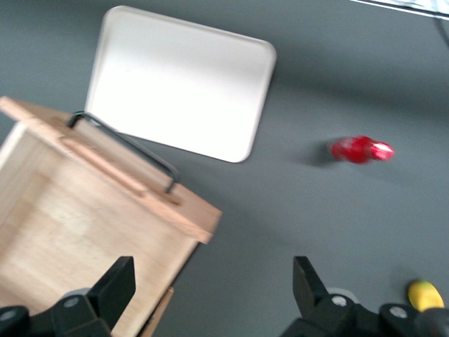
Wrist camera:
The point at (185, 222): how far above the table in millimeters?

304 mm

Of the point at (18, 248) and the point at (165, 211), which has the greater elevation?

the point at (165, 211)

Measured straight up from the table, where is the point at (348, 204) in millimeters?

0 mm

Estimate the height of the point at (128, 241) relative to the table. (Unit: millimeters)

208 mm

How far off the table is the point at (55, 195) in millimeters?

206 mm

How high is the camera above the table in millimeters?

611 mm

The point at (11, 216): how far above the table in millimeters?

208 mm

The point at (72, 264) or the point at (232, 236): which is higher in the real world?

the point at (72, 264)

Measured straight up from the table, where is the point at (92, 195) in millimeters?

206 mm

